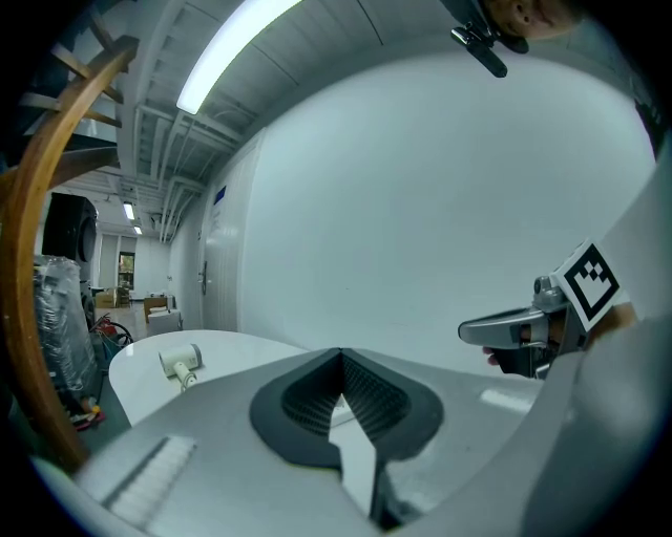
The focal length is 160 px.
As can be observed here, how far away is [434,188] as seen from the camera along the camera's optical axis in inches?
14.35

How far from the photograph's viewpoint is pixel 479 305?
11.84 inches

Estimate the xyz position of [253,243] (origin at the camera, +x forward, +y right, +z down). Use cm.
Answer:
(77.9, -44.7, -13.6)

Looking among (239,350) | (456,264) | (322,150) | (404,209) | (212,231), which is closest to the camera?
(456,264)

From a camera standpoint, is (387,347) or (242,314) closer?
(387,347)

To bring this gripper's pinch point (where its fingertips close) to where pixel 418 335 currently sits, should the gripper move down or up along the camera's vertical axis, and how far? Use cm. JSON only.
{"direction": "down", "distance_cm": 11.9}

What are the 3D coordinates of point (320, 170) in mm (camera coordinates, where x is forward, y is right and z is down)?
(569, -68, -394)

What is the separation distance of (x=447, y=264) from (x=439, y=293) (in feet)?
0.241

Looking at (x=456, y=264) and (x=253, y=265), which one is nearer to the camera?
(x=456, y=264)

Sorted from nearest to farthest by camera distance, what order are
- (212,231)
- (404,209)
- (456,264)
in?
(456,264) < (404,209) < (212,231)

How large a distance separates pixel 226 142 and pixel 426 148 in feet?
5.692

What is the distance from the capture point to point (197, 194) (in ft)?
5.775

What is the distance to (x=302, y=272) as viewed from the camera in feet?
1.917

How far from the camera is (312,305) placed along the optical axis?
554 mm

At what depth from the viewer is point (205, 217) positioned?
1359 millimetres

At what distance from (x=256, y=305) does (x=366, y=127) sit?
0.920 m

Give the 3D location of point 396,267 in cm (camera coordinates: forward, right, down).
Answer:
(41.4, 15.8, -0.4)

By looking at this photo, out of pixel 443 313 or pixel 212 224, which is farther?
pixel 212 224

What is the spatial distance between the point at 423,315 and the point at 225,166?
6.313ft

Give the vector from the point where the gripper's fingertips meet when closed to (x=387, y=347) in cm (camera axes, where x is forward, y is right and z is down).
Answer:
(30.0, 13.3, 16.8)

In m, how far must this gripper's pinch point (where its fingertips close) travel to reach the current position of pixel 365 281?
0.356

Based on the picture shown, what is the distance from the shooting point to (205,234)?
134.1cm

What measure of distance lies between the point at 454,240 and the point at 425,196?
14.1 centimetres

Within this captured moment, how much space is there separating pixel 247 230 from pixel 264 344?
63.0cm

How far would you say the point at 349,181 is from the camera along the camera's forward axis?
501mm

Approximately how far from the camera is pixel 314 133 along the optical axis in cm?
60.7

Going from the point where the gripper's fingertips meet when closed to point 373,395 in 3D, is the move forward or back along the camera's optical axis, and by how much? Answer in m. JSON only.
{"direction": "back", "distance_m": 0.040}
